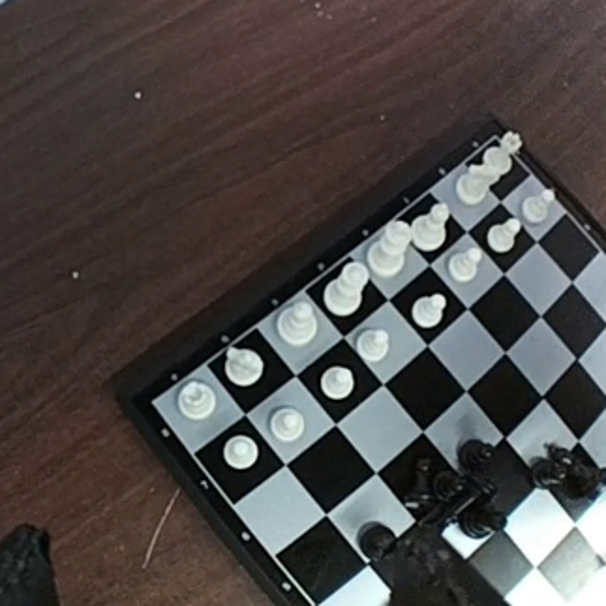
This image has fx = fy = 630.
In this image, the pawn at column 503, row 235 sits on the gripper's right.
The small checkered board at column 552, row 348 lies ahead of the gripper tips, along the gripper axis, by 19.3 cm.
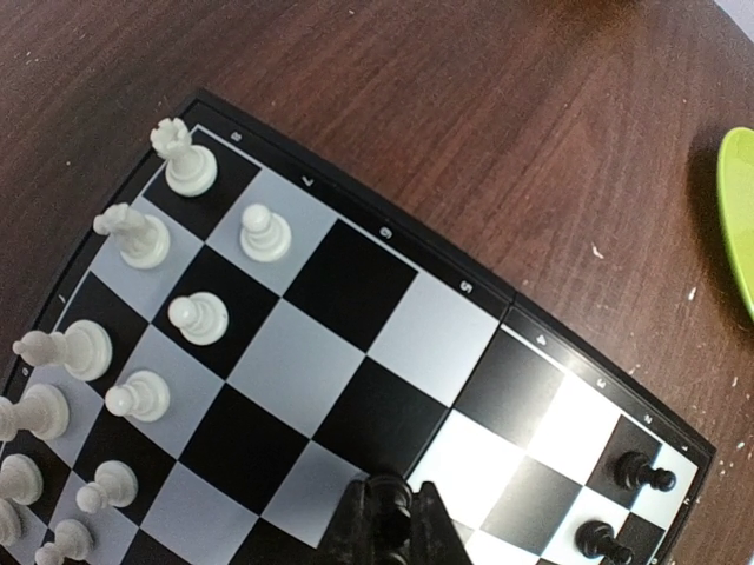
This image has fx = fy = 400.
In this image, the pawn at column 143, row 399 sits on the gripper's left.
The pawn at column 143, row 399 lies ahead of the gripper tips, along the gripper axis, by 1.3 cm.
